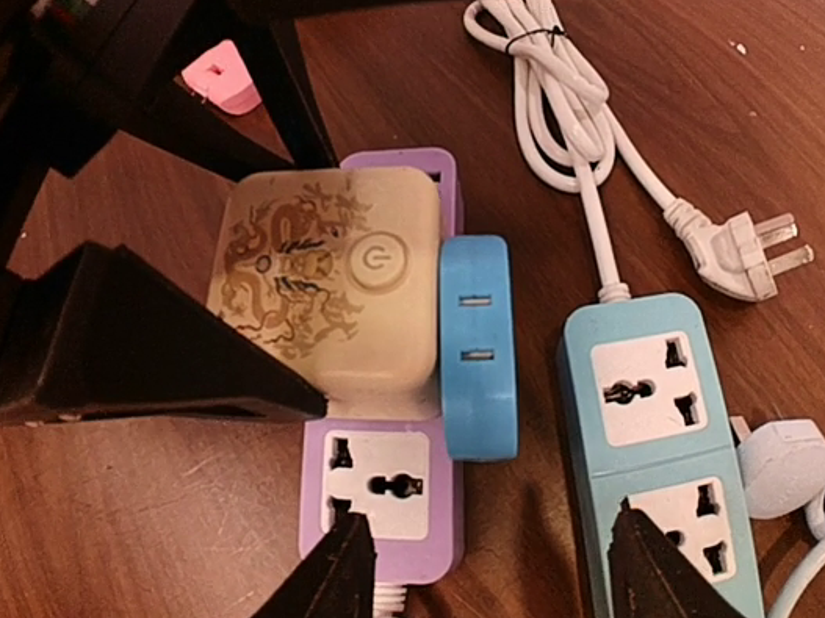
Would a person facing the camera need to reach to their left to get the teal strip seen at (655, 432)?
yes
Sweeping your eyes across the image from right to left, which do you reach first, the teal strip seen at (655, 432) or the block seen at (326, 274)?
the teal strip
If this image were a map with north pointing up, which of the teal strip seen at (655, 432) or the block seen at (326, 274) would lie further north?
the block
